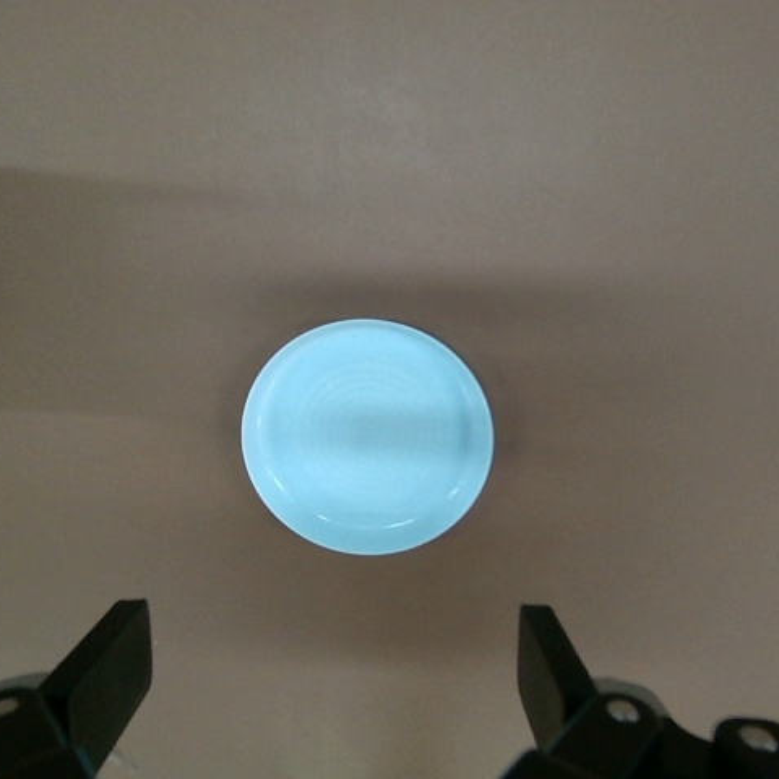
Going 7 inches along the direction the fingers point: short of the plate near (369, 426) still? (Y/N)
Y
